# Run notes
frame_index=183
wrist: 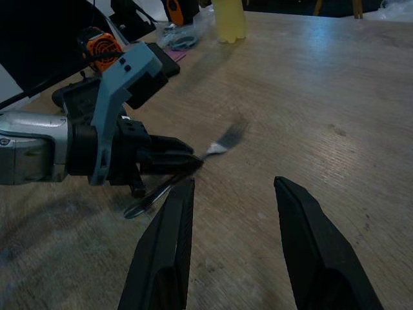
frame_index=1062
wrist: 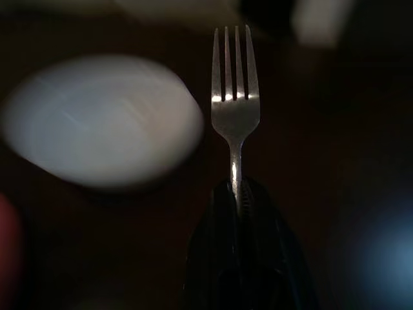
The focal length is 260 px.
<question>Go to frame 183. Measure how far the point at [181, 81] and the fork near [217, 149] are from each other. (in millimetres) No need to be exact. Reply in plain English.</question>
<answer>The straight-line distance between the point at [181, 81] and the fork near [217, 149] is 186 mm.</answer>
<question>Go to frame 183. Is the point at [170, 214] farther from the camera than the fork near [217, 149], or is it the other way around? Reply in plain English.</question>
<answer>When the point at [170, 214] and the fork near [217, 149] are compared by camera distance, the farther is the fork near [217, 149].</answer>
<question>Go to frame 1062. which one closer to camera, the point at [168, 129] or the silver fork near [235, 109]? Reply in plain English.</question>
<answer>Of the point at [168, 129] and the silver fork near [235, 109], the camera is closer to the silver fork near [235, 109].</answer>
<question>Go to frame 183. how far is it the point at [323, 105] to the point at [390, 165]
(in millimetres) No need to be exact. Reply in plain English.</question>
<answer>distance from the point at [323, 105] to the point at [390, 165] is roughly 99 mm</answer>
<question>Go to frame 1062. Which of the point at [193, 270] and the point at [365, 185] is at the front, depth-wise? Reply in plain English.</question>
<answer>Checking the point at [193, 270] against the point at [365, 185], the one with less depth is the point at [193, 270].</answer>
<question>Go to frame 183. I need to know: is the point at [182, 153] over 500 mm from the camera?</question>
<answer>No</answer>
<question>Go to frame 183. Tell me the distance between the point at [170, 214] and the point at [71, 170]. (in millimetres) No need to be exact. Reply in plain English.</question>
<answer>Between the point at [170, 214] and the point at [71, 170], the distance is 171 mm.</answer>
